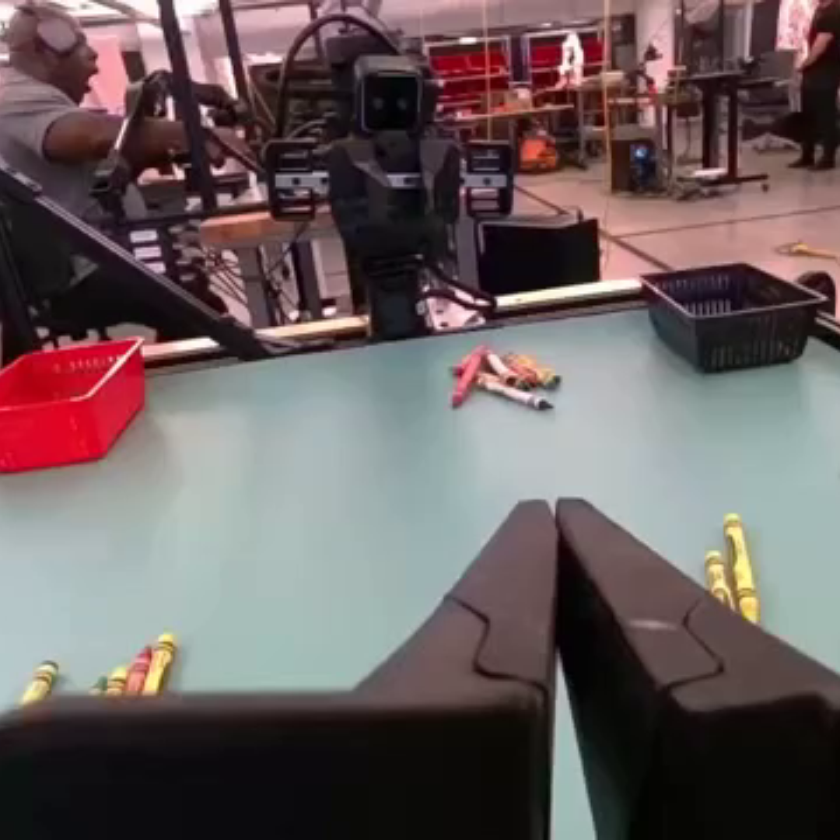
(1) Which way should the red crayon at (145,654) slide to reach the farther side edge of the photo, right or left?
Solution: right
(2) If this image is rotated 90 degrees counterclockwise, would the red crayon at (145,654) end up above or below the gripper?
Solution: below
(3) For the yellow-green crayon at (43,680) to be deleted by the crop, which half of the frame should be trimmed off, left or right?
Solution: left
